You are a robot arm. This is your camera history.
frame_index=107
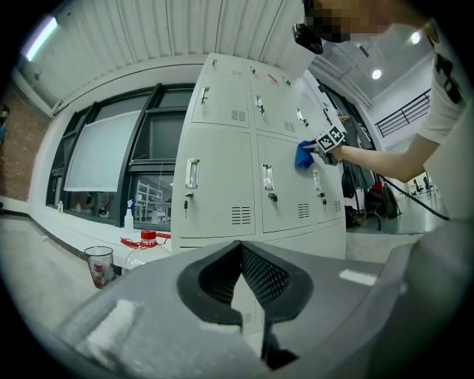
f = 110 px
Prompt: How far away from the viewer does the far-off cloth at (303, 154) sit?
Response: 46.9 cm

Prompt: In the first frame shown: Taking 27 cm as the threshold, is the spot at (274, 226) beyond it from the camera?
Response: yes

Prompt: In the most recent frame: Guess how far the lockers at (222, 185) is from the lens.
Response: 38.6 cm

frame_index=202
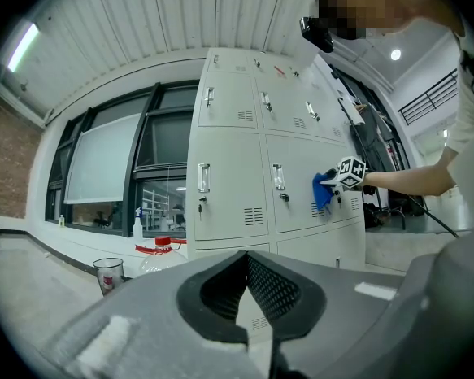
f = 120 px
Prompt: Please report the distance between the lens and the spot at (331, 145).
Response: 54.9 cm

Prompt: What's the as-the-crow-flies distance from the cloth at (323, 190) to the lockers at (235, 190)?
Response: 36.7 cm

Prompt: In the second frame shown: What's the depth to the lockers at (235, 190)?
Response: 43.2 cm

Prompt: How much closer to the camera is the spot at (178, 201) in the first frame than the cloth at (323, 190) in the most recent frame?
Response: 10.7 cm

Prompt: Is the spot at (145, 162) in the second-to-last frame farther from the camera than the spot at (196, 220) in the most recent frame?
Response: yes

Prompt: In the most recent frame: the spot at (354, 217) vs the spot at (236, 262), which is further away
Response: the spot at (354, 217)

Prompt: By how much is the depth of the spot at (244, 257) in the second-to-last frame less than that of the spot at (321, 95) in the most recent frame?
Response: 56.1 cm

